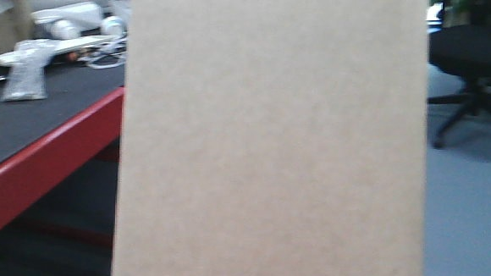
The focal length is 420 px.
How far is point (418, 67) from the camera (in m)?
0.074
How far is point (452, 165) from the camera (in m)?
2.085
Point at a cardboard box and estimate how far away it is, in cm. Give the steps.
Location: (269, 212)
Opposite edges: (117, 199), (423, 206)
Span in the image = sqrt((423 - 117)**2 + (206 - 199)**2) = 306 px
Physical span ~ 5.4 cm
Distance = focal length * physical span / span in the image = 420 * 5.4 / 306 = 7.4 cm
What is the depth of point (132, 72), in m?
0.077
